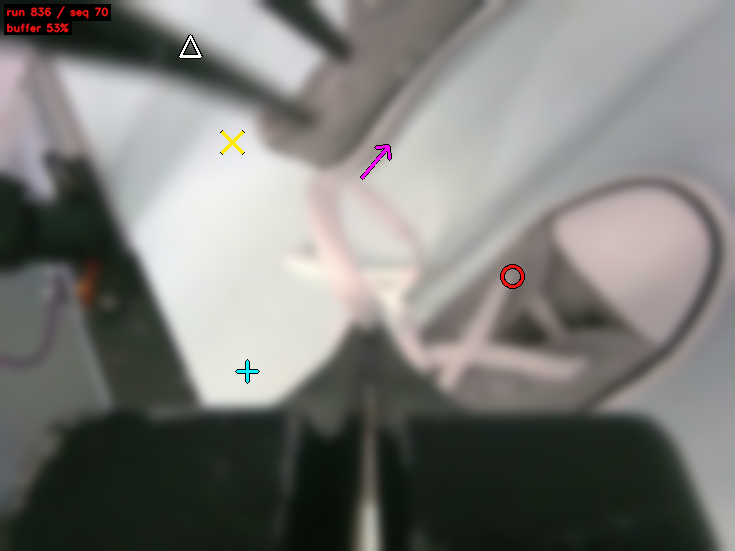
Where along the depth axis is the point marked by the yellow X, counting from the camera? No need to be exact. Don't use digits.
thirty-eight centimetres
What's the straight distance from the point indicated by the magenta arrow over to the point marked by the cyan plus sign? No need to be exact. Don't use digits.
twenty-one centimetres
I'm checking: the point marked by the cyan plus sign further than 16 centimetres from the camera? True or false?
true
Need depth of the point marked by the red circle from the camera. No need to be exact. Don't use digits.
twenty centimetres
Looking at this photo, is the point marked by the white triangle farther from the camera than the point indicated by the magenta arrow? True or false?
false
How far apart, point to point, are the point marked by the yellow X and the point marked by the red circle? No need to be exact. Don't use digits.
twenty-eight centimetres
